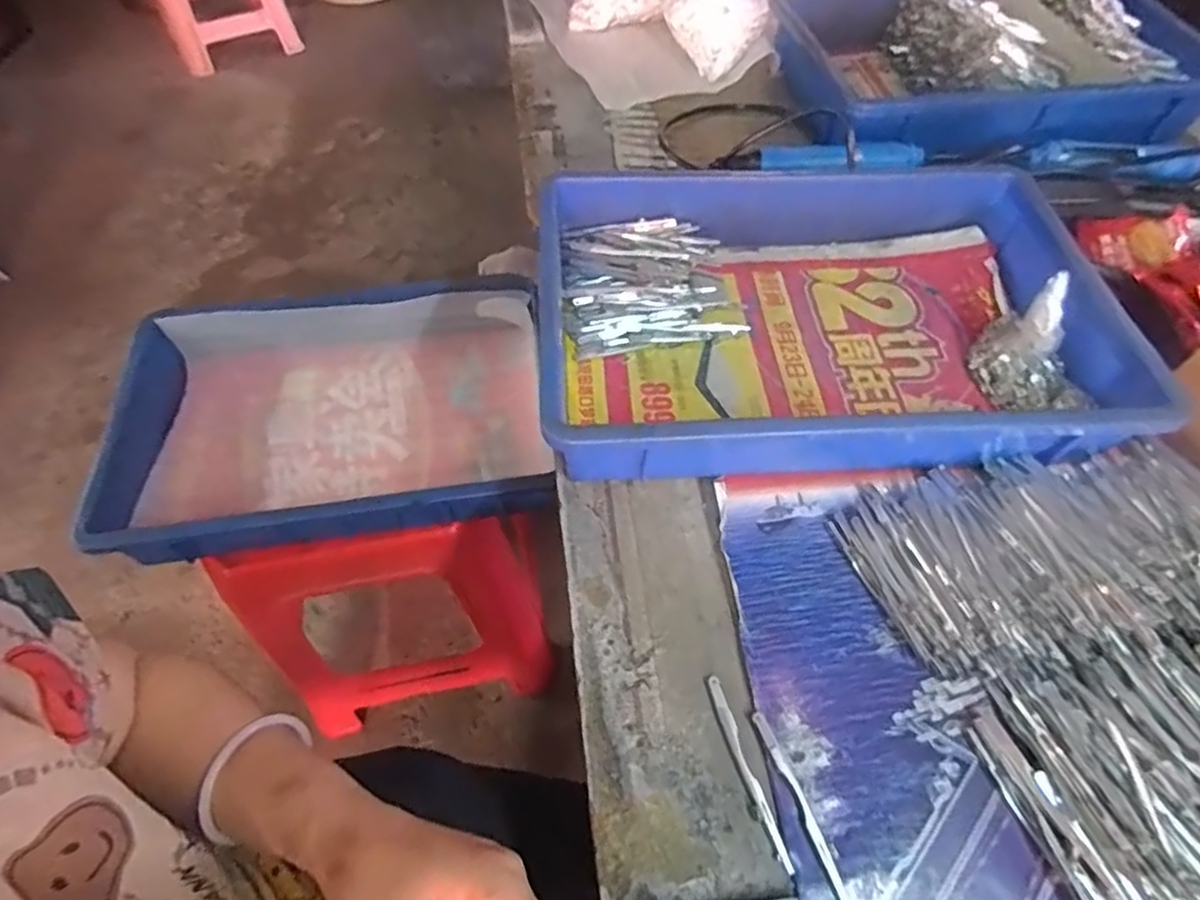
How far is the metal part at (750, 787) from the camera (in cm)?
36.3
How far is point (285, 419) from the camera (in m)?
0.62
